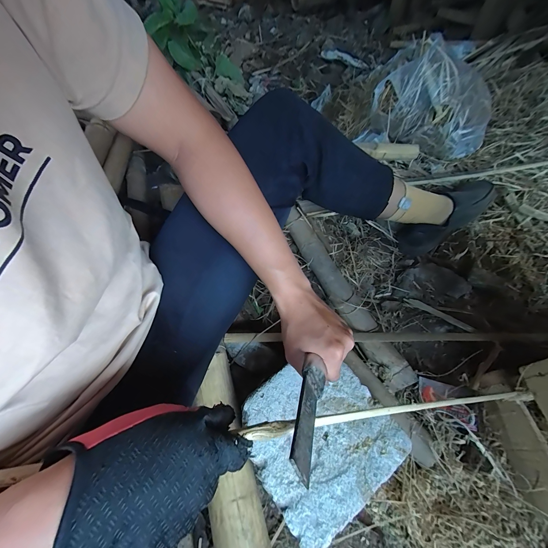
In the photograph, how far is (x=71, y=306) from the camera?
207 millimetres

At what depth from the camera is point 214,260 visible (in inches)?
13.74

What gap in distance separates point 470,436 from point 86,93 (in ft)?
2.001

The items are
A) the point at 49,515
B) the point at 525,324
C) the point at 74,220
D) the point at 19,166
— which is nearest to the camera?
the point at 49,515

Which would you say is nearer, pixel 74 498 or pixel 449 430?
pixel 74 498

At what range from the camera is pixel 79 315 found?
21.2 centimetres

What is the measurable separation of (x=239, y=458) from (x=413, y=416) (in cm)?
33.1

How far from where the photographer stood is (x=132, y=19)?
0.221m

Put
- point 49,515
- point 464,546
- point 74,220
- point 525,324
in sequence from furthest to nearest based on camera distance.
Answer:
point 525,324 → point 464,546 → point 74,220 → point 49,515

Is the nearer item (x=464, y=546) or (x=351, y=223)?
(x=464, y=546)

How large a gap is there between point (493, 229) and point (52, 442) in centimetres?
87.5

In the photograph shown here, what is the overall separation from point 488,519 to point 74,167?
62.8cm

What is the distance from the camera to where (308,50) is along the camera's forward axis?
4.171ft

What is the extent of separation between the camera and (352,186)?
49.9 cm

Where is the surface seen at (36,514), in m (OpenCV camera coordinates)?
(-0.131, 0.133, 0.144)

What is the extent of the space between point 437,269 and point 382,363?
0.933 feet

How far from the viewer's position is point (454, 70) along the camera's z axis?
638 millimetres

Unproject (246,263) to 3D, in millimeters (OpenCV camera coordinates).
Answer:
(-36, -14, 346)

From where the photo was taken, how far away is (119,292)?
26.8 cm

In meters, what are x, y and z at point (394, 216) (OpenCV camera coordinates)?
(0.266, -0.126, 0.573)

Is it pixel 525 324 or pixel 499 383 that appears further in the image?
pixel 525 324

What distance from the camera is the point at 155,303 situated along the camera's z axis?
300mm

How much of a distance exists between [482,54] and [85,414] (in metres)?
1.606
